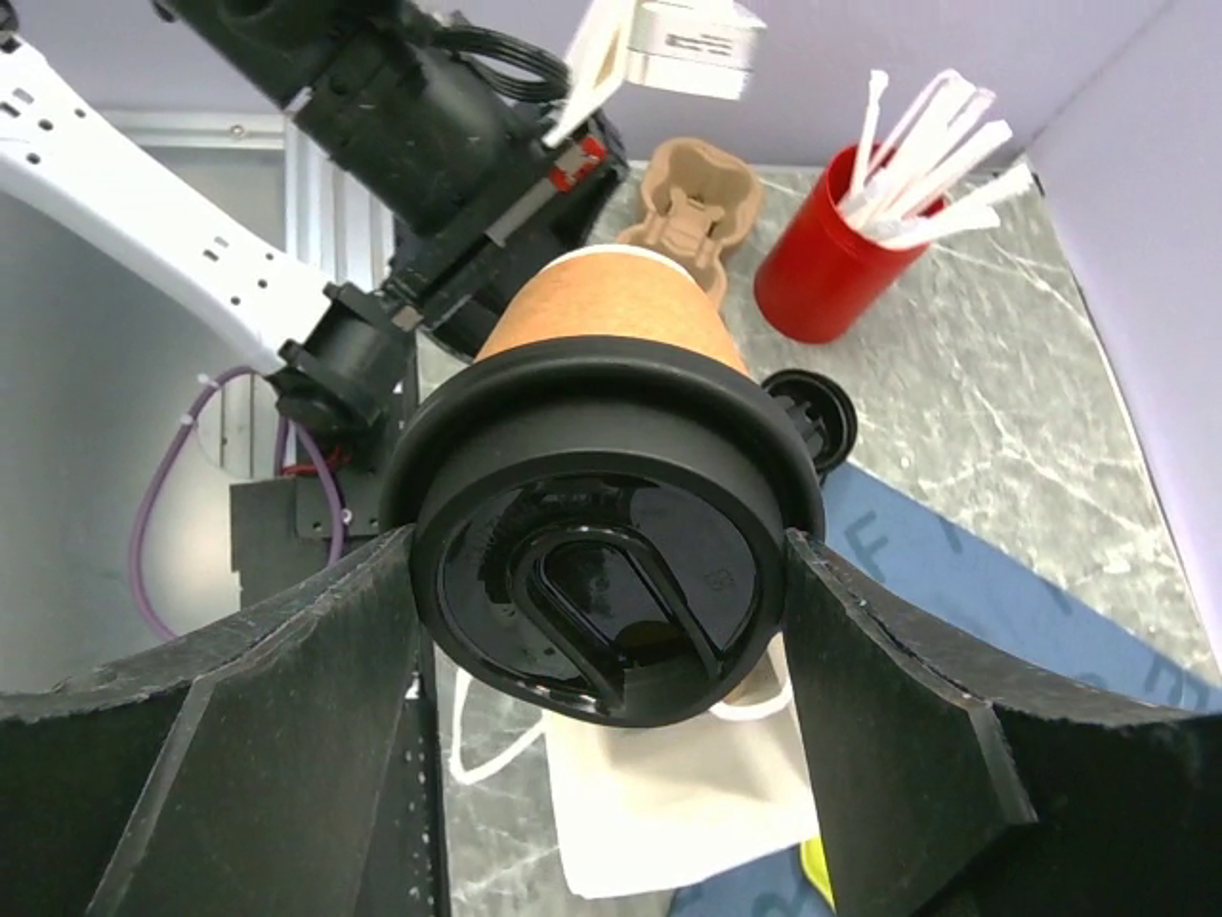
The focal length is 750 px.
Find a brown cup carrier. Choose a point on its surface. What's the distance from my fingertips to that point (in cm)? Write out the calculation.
Where the fingertips would meet: at (598, 547), depth ≈ 14.9 cm
Brown cup carrier: at (701, 195), depth ≈ 70.1 cm
Forward = object depth − fingertip depth = 70.1 − 14.9 = 55.2 cm
Right of the fingertips ≈ 7.6 cm
Down from the fingertips ≈ -26.0 cm
Straight-line distance = √(forward² + right² + down²) = √(55.2² + 7.6² + (-26.0)²) = 61.5 cm
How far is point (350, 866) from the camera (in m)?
0.110
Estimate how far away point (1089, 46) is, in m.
0.755
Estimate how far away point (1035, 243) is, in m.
0.834
